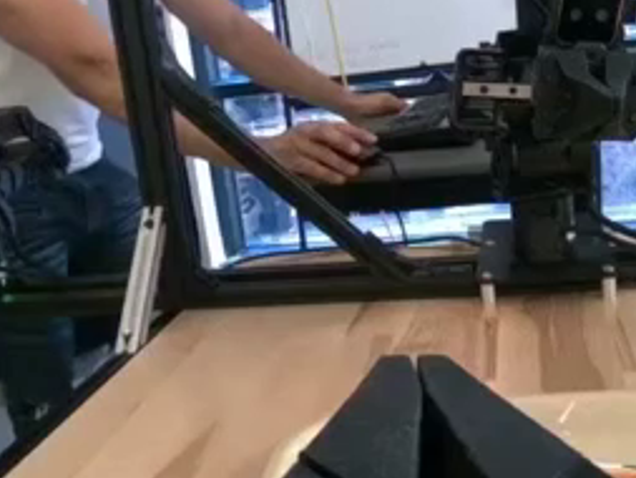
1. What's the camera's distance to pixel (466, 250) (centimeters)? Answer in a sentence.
The distance from the camera to pixel (466, 250) is 83.9 centimetres.
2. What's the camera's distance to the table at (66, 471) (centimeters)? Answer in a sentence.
The distance from the camera to the table at (66, 471) is 53.6 centimetres.
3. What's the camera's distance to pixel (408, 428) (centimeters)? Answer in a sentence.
The distance from the camera to pixel (408, 428) is 8.1 centimetres.
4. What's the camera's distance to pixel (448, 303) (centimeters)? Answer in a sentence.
The distance from the camera to pixel (448, 303) is 75.8 centimetres.
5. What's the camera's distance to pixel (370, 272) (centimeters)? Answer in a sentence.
The distance from the camera to pixel (370, 272) is 81.6 centimetres.
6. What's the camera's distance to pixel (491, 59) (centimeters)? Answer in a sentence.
The distance from the camera to pixel (491, 59) is 59.0 centimetres.
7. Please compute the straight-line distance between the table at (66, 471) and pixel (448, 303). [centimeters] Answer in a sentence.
distance from the table at (66, 471) to pixel (448, 303) is roughly 37.4 centimetres
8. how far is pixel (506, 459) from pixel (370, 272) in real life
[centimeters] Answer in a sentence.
In the real scene, pixel (370, 272) and pixel (506, 459) are separated by 74.4 centimetres, point to point.
